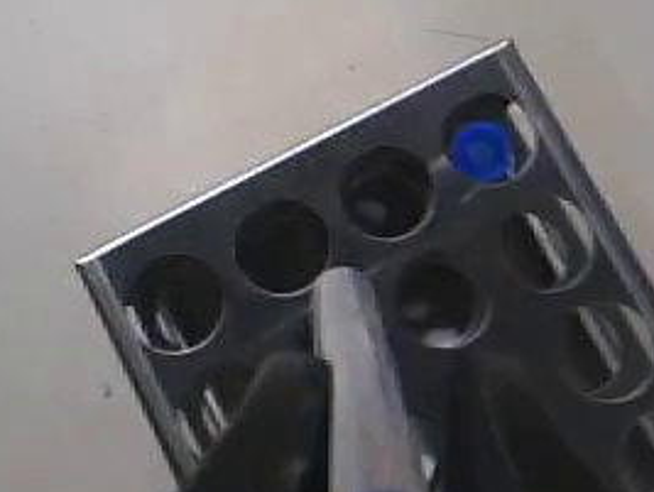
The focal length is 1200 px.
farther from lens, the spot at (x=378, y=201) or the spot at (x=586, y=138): the spot at (x=586, y=138)
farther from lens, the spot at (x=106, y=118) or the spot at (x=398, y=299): the spot at (x=106, y=118)
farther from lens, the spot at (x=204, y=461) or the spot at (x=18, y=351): the spot at (x=18, y=351)
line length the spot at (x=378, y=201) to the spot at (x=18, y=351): 13.3 centimeters
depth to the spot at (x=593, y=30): 35.4 centimeters
